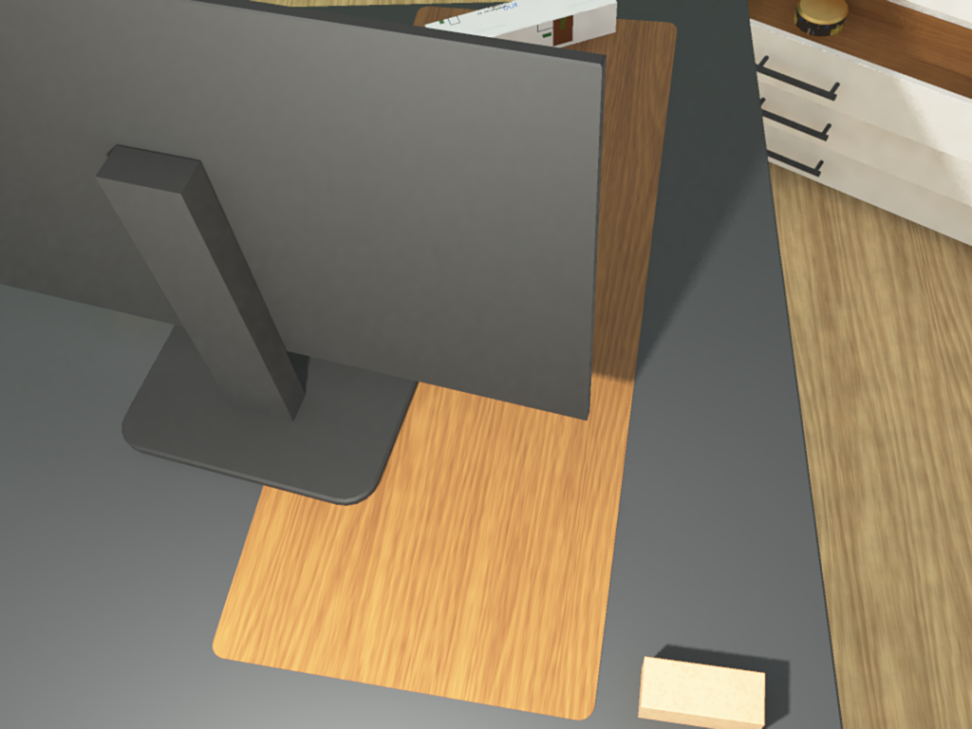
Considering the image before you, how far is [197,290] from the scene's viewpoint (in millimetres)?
642

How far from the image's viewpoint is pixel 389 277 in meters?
0.609

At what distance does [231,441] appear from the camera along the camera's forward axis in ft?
2.541

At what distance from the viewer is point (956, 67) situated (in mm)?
1635

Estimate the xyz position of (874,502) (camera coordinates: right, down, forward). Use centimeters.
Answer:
(59.7, 21.2, 151.0)

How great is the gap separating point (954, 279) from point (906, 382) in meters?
0.238

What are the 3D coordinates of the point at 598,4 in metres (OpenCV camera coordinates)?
(0.111, -0.356, 0.973)

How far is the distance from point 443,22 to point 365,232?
47.8 centimetres

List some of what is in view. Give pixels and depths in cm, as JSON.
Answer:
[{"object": "box", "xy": [701, 695], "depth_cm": 63.0}]

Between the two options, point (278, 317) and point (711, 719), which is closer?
point (711, 719)

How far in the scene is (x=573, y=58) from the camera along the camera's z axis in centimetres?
42.2

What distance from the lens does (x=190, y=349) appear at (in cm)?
82.3

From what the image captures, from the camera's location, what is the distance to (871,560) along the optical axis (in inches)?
57.61

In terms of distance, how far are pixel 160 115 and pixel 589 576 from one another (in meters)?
0.420

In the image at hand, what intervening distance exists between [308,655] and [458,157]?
15.08 inches

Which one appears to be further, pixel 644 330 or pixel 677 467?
pixel 644 330

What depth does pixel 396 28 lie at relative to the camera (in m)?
0.440

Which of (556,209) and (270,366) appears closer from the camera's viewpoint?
(556,209)
